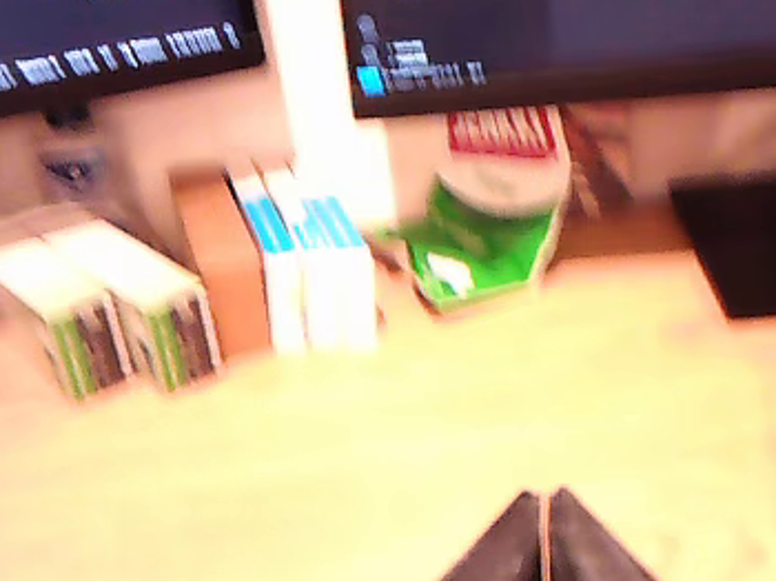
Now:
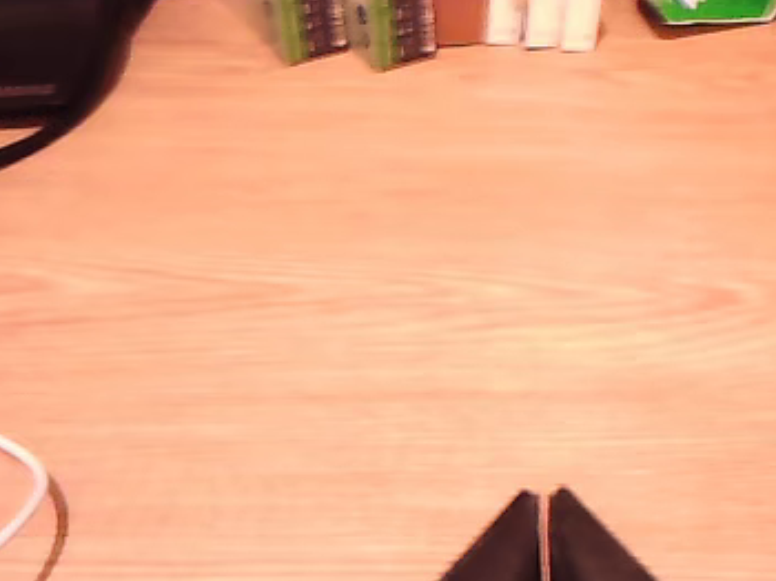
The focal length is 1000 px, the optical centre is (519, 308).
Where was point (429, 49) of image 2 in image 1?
[216, 364]
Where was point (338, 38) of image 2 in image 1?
[123, 367]
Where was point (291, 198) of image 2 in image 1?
[83, 556]
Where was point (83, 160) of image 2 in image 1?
out of view
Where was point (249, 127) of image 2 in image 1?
[38, 482]
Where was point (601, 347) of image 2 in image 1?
out of view
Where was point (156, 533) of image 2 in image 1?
out of view
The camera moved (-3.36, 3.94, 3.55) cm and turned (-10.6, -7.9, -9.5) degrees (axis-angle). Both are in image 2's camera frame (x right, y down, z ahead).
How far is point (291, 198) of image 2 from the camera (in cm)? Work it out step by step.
Same point in image 1: (83, 556)
Lens distortion: small
Corrected for the turn = (83, 556) rotated by (10.6, 7.9, 9.5) degrees = (228, 301)
Parallax in y = 301 - 198 = 103 px
Pixels from centre = 301 - 308 = -7 px
Depth = (focal length * move down - pixels from centre * move ahead) / parallax = (1000 * 3.94 - (-7) * 3.55) / 103 = (3940 - (-24.85)) / 103 = 3964.85 / 103 = 38.5 cm
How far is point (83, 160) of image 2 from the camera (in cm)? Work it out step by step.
Same point in image 1: out of view, so can't triangulate
Depth by eye ≈ 40.8 cm
